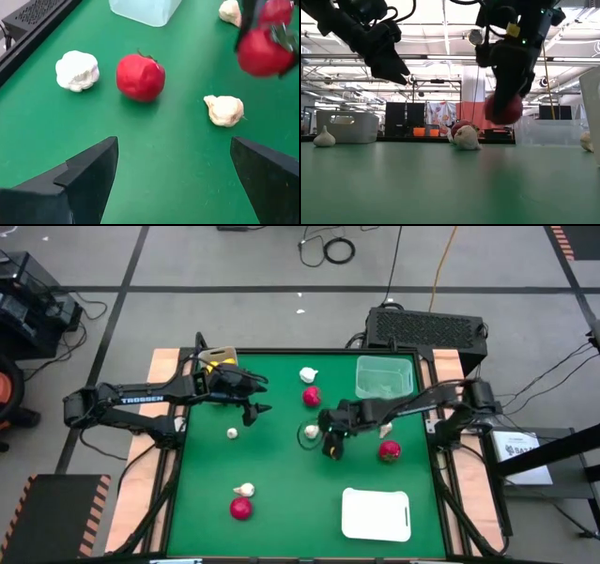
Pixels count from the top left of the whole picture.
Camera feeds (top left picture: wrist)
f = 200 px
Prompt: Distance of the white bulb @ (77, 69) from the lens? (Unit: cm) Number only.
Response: 28.0

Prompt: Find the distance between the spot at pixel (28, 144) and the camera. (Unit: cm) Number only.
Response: 26.6

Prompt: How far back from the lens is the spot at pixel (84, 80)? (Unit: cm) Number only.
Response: 29.2

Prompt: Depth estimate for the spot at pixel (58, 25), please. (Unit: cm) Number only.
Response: 39.2

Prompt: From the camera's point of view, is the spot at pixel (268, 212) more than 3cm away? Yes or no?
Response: yes

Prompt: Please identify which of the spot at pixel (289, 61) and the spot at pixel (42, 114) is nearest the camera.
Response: spot at pixel (289, 61)

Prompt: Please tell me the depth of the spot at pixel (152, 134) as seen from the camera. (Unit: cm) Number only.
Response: 28.3

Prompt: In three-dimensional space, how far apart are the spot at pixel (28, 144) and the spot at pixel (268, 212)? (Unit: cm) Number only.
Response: 27.8

